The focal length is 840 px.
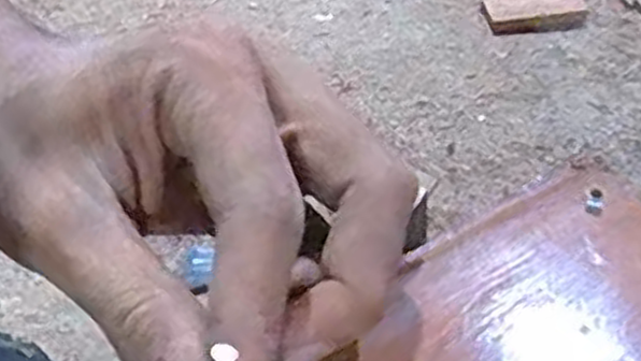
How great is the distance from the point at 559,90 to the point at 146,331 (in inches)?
18.69

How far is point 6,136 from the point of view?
20.1cm

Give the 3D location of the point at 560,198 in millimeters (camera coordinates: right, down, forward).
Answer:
(71, 5, 244)

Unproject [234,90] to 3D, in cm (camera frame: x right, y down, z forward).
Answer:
(-1.9, -2.0, 18.7)

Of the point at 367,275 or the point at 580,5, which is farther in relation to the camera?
the point at 580,5

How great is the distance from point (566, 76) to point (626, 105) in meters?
0.050

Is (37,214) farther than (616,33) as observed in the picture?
No

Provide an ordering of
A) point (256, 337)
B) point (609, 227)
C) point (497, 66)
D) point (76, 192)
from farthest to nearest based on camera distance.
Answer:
1. point (497, 66)
2. point (609, 227)
3. point (76, 192)
4. point (256, 337)

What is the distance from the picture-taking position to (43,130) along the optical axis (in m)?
0.196

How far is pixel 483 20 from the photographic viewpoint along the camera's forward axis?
25.98 inches

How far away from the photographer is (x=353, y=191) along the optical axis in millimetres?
191

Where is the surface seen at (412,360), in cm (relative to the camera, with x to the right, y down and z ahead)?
(2.2, 4.3, 19.8)

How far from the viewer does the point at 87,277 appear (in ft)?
0.608

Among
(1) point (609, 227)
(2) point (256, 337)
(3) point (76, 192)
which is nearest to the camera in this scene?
(2) point (256, 337)

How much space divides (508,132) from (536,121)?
26 millimetres

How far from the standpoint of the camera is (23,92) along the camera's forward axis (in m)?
0.205

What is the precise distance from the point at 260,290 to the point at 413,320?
0.050 meters

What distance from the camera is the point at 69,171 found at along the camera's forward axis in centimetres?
19.3

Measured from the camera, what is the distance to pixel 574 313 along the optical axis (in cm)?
21.2

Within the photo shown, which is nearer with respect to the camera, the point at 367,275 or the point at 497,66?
the point at 367,275

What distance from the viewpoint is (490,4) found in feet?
2.195

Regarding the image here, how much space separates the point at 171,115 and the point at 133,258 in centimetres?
3.3

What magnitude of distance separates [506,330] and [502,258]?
0.079 feet
